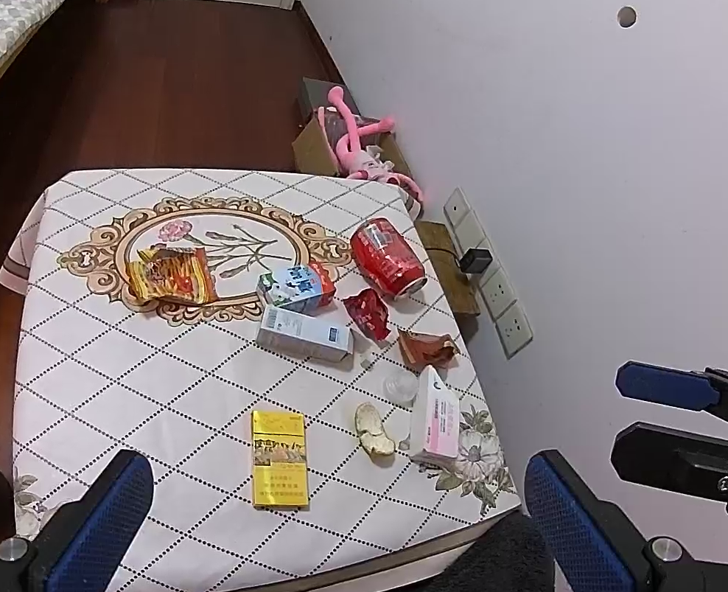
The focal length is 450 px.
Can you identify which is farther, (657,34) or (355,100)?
(355,100)

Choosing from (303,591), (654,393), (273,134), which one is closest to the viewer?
(654,393)

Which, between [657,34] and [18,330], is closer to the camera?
[657,34]

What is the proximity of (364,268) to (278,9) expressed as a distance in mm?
2447

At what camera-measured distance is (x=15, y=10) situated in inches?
29.34

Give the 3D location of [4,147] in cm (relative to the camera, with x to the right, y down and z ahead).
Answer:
(-111.9, -49.2, 103.6)

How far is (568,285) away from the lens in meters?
0.829

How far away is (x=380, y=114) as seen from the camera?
1.487 metres

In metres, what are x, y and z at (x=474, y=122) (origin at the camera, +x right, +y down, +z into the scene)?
(0.281, -0.435, 1.055)

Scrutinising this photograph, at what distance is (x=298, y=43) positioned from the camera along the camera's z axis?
2043 mm

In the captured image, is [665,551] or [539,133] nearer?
[665,551]

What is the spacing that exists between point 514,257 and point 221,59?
1.538 metres

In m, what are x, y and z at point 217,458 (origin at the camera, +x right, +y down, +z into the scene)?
(-0.147, 0.163, 0.417)

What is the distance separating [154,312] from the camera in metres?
0.484

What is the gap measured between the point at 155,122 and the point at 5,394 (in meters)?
1.006

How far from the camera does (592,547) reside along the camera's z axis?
7.0 centimetres

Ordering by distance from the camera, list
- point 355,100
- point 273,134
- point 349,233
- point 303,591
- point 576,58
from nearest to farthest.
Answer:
point 303,591 → point 349,233 → point 576,58 → point 273,134 → point 355,100

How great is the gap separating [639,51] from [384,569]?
899 millimetres

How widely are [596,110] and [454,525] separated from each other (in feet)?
2.477

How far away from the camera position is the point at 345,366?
53.6cm

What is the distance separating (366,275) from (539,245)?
455mm

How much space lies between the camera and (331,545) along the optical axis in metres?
0.404

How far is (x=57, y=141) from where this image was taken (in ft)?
3.695
